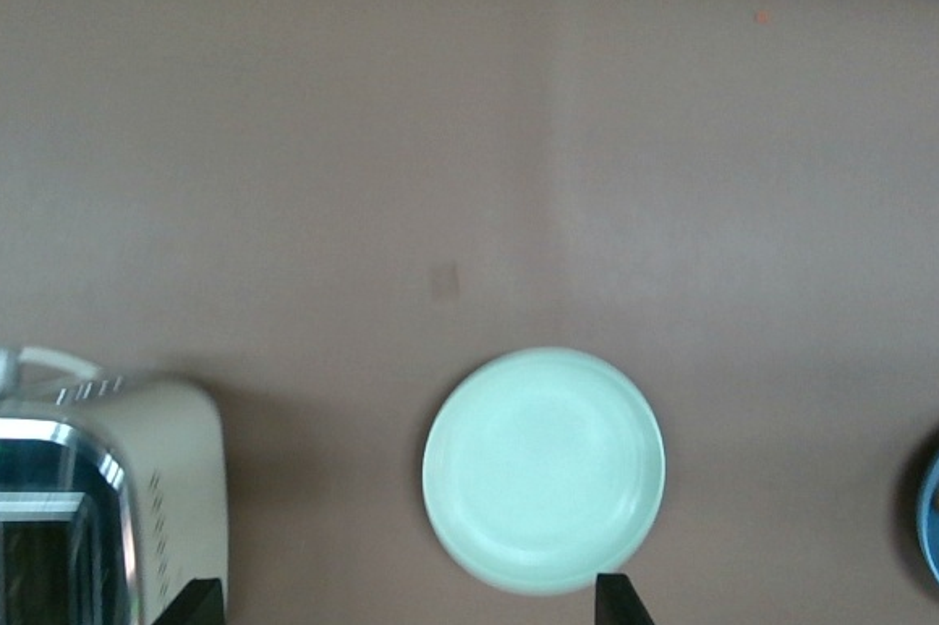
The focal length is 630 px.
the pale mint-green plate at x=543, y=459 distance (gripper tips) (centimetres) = 37.1
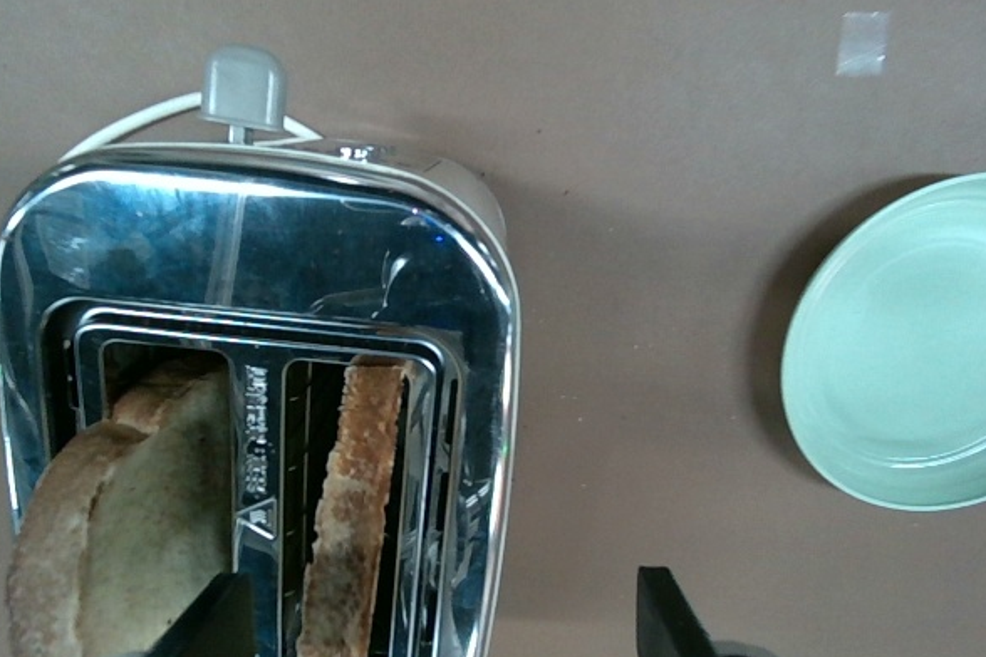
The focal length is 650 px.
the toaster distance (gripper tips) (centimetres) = 9.4
